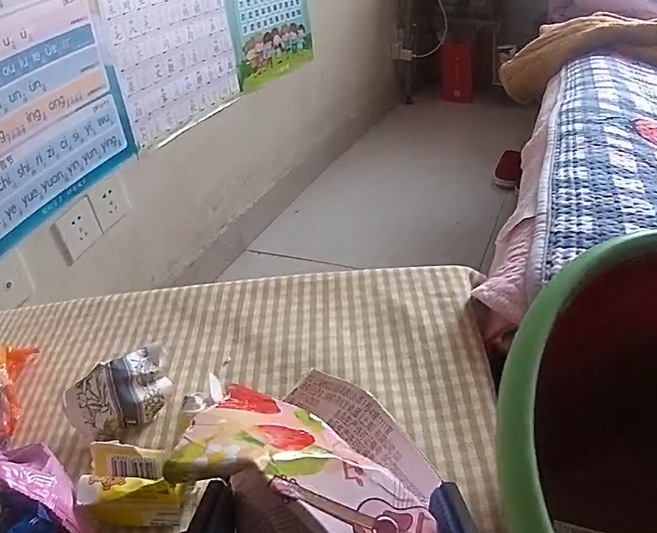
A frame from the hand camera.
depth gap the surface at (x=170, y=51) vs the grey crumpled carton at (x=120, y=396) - 27.8in.
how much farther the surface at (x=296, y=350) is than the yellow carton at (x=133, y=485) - 5.3in.
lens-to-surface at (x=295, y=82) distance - 59.3in.
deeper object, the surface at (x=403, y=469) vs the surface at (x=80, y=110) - The surface at (x=80, y=110).
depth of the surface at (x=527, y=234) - 17.3in.
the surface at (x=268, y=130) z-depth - 56.0in.
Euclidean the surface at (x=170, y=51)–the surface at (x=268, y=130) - 17.5in.
